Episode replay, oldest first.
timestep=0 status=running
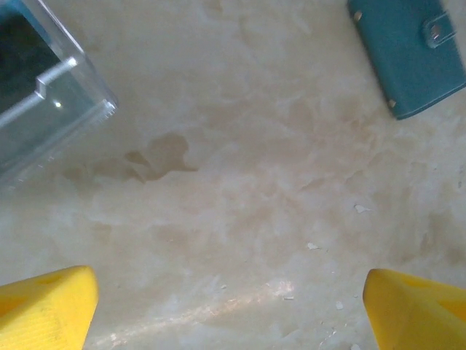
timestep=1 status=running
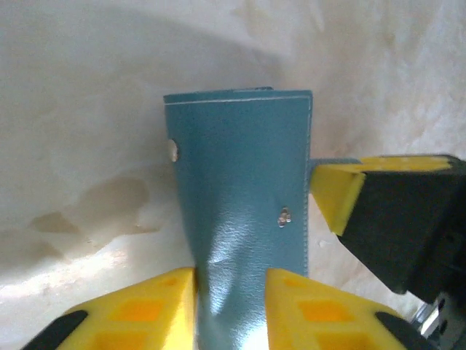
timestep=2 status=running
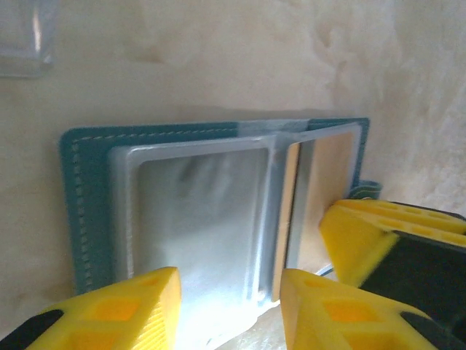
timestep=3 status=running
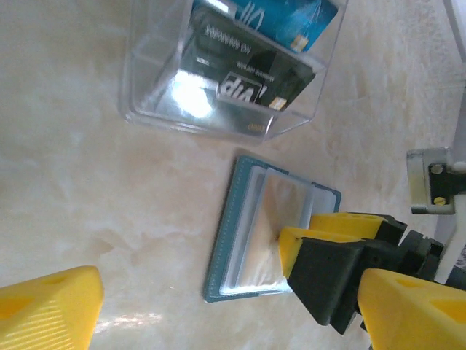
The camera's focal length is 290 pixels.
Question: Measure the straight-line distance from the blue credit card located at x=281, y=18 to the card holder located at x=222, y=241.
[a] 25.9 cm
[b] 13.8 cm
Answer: b

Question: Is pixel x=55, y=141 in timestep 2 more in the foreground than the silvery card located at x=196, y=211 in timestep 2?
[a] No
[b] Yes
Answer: b

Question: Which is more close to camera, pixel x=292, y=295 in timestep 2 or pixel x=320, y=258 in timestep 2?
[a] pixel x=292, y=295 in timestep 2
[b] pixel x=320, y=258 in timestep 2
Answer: a

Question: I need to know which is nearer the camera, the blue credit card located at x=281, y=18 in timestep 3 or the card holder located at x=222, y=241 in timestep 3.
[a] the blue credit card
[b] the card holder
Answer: a

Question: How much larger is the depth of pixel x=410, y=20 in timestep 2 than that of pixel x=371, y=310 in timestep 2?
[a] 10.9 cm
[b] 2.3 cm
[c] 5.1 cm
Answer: a

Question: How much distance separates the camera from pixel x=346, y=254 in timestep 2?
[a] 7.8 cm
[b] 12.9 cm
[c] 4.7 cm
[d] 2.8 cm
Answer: b

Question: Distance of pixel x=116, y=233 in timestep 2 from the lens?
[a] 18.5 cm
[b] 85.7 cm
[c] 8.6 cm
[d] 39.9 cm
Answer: c

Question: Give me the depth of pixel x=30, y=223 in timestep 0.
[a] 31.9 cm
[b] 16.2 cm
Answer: b

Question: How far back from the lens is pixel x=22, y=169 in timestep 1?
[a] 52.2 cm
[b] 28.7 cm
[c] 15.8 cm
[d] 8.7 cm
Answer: d

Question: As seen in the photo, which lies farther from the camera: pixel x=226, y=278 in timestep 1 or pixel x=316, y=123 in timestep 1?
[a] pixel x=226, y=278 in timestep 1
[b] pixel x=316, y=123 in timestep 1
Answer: b

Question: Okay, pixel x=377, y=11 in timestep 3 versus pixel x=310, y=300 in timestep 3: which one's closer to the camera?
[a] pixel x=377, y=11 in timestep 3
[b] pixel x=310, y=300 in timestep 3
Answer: b

